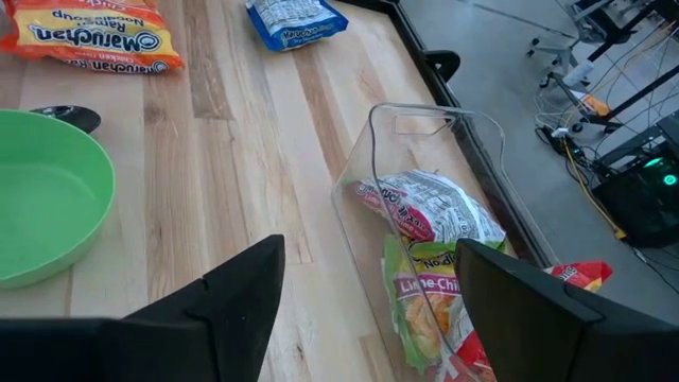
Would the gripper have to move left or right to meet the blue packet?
Left, judging by the image.

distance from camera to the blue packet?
Estimated at 0.43m.

